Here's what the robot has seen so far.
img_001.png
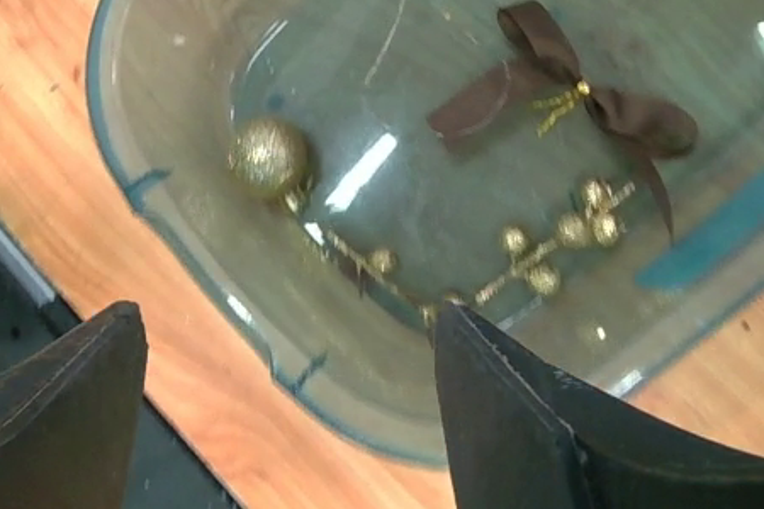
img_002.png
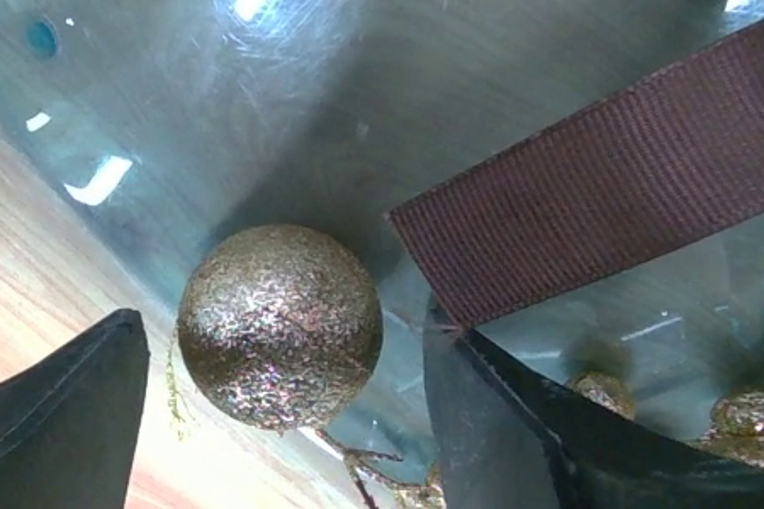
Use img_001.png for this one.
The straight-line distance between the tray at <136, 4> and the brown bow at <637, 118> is 21 cm.
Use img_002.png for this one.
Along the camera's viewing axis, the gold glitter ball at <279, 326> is 13 cm out.
